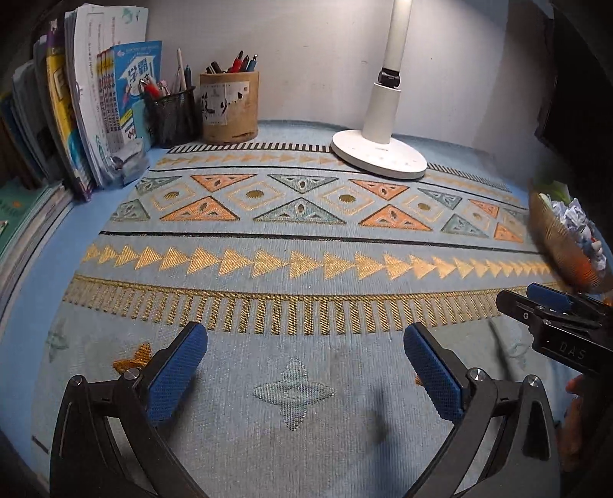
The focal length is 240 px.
How much distance lies between the surface at (x=230, y=267) and the patterned mat located at (x=306, y=245), point to point?
=> 2.6 inches.
how far the surface at (x=493, y=336) from the wooden pen holder located at (x=229, y=107)
=> 16.6 inches.
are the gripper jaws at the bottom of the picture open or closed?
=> open, with nothing between them
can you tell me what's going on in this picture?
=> a gripper with blue pads is held over a desk covered with a patterned blue cloth, with books on the left, pen holders and a white lamp base at the back, and a basket and part of another gripper on the right.
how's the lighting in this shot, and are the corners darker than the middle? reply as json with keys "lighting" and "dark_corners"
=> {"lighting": "bright enough to see the desk clearly", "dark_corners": true}
